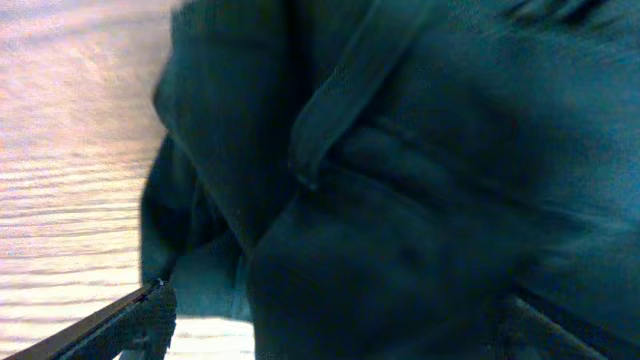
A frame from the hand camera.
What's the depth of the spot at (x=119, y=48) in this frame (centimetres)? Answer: 15.1 centimetres
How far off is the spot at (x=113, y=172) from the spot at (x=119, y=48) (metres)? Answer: 0.058 metres
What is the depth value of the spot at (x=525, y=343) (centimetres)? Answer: 7.9 centimetres
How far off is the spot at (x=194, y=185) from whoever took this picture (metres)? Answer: 0.147 metres
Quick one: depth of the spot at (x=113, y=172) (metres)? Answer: 0.154 metres
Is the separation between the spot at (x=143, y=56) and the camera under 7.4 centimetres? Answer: no
